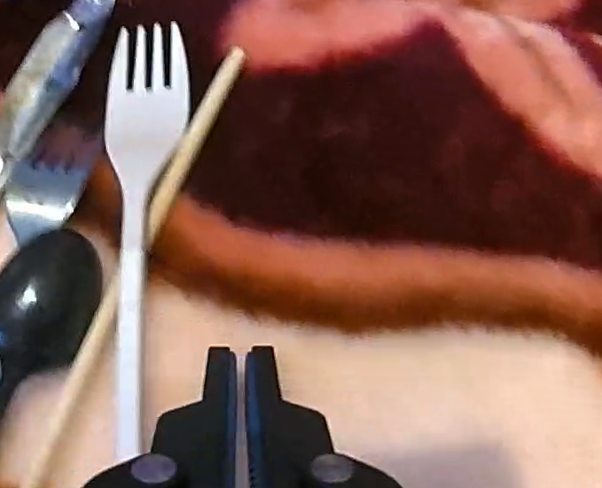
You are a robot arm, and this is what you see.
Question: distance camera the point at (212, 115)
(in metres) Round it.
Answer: 0.16

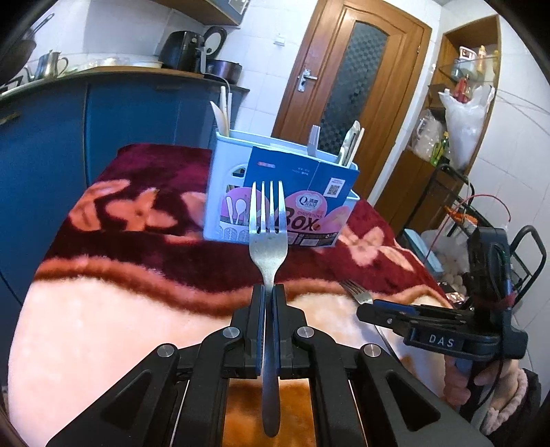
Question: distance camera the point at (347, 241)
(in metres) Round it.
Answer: 0.35

